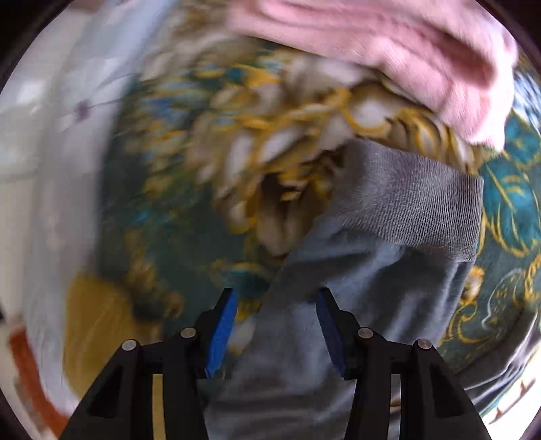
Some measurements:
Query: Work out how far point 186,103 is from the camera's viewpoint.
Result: about 14.4 centimeters
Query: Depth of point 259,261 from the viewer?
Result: about 15.0 centimeters
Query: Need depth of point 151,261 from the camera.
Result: about 19.5 centimeters
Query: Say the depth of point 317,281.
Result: about 12.0 centimeters
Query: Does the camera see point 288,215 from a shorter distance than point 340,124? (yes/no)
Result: no
